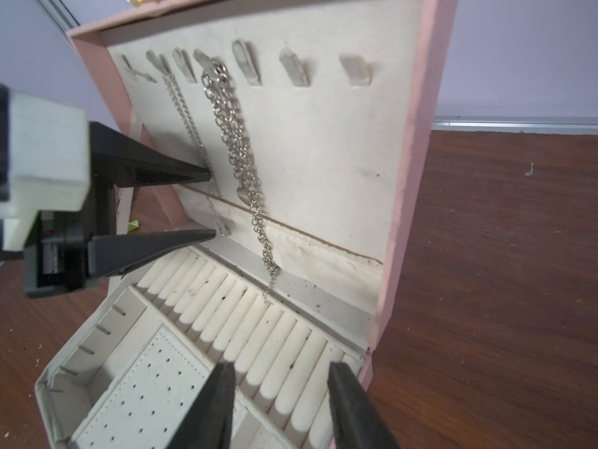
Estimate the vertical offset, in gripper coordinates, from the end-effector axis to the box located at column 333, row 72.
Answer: Up 94 millimetres
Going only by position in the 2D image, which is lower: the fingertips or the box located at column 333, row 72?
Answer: The fingertips
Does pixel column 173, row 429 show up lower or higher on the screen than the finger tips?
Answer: Lower
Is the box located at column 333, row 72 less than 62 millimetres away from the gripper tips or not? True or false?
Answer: False
